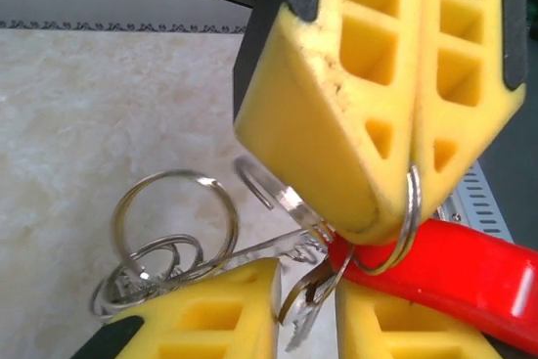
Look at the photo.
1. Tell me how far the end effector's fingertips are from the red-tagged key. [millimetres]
Approximately 44 mm
